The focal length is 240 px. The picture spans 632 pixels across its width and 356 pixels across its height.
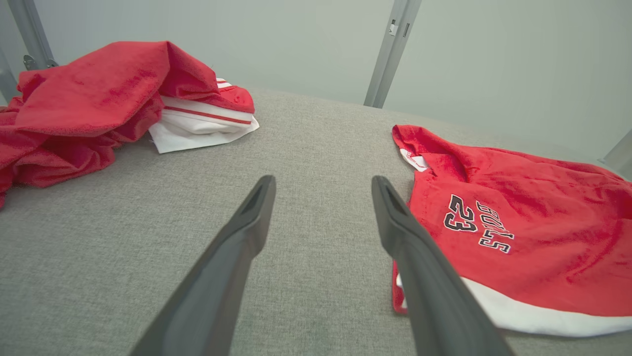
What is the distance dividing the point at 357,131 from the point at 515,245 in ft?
0.704

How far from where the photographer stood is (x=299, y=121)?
334 millimetres

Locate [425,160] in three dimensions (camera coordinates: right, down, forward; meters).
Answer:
(0.134, -0.012, 0.294)

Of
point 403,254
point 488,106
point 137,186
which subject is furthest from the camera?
point 488,106

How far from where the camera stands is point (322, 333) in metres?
0.150

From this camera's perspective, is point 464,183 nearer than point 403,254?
No

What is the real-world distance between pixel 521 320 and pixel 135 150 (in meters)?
0.356

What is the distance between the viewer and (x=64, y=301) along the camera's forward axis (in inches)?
5.29

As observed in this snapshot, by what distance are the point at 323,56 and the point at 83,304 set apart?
65.9cm

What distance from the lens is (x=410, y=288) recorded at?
7.0 cm

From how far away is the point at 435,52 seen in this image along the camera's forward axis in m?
0.649

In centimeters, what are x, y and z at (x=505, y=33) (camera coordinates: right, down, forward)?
(51.1, -36.9, 62.5)

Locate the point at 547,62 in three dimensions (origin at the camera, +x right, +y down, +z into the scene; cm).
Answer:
(68.2, -31.8, 67.4)

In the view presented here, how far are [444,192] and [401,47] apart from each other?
21.28 inches

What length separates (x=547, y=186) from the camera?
0.248 meters

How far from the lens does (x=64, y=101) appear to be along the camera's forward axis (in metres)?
0.188

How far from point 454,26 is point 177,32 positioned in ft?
2.305

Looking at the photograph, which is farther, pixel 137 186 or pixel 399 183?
pixel 399 183

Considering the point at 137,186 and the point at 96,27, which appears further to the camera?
the point at 96,27

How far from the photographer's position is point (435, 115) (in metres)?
0.764

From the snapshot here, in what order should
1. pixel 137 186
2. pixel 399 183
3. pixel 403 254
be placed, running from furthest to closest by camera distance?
1. pixel 399 183
2. pixel 137 186
3. pixel 403 254

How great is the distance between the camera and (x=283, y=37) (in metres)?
0.611

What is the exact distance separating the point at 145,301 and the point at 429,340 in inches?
6.45
